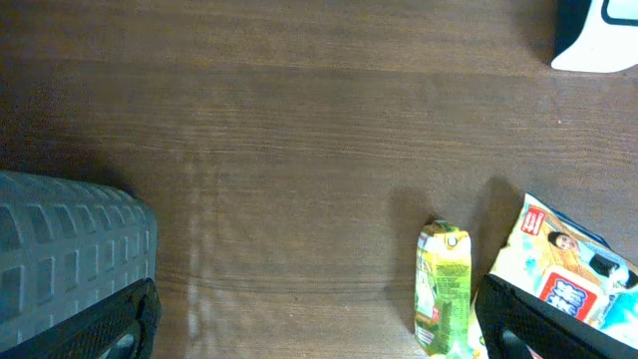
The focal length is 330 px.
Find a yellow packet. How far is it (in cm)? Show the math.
Position in the image: (444, 255)
Edge pixels: (416, 289), (470, 289)
Size in the image = 470 − 416 = 54 px
Actual size ≈ 5.9 cm
Depth = focal length × actual size / size in the image = 330 × 5.9 / 54 = 36.1 cm
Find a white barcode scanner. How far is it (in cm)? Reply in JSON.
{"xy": [596, 28], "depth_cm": 33.1}
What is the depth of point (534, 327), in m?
0.07
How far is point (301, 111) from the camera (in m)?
0.39
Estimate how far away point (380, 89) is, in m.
0.39
